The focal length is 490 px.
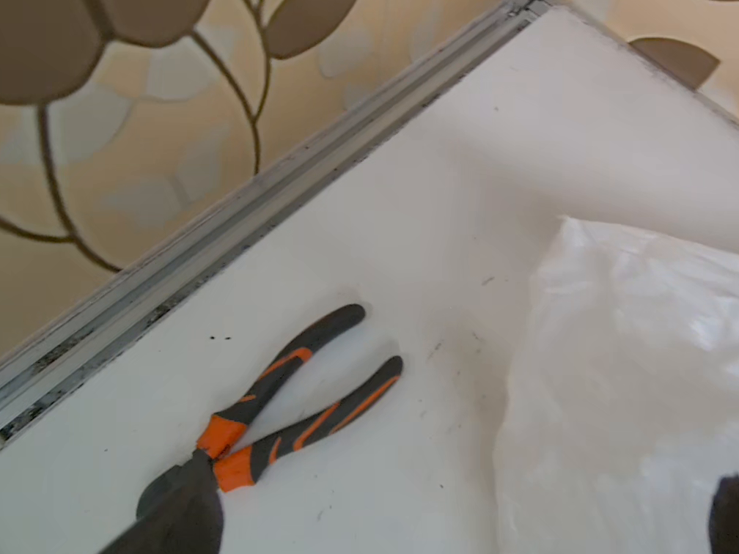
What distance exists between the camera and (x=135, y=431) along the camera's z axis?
33.2cm

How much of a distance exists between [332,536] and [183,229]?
24.8 centimetres

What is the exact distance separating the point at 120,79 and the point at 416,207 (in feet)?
0.689

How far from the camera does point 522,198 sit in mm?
409

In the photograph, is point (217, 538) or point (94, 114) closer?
point (217, 538)

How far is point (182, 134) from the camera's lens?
14.62 inches

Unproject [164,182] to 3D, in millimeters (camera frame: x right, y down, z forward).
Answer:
(-143, -67, 388)

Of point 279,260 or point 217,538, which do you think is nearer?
point 217,538

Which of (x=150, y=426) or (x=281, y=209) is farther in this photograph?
(x=281, y=209)

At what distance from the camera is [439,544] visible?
0.304m

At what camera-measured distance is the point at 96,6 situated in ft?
0.890

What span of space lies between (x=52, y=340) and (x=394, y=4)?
36.2 centimetres

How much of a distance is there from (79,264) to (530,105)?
39.0 centimetres

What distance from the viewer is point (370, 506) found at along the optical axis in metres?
0.313

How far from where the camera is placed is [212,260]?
40.3 centimetres

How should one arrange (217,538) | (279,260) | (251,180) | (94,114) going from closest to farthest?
(217,538)
(94,114)
(279,260)
(251,180)

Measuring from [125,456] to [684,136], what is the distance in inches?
20.85

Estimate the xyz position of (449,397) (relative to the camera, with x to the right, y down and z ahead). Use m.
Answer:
(0.057, 0.076, 0.339)

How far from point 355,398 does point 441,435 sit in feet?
0.202

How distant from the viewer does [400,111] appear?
1.544 feet

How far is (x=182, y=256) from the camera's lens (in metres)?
0.413

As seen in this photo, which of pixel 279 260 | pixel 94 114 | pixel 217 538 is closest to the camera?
pixel 217 538

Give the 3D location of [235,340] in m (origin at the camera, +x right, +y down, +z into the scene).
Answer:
(-0.084, 0.037, 0.355)
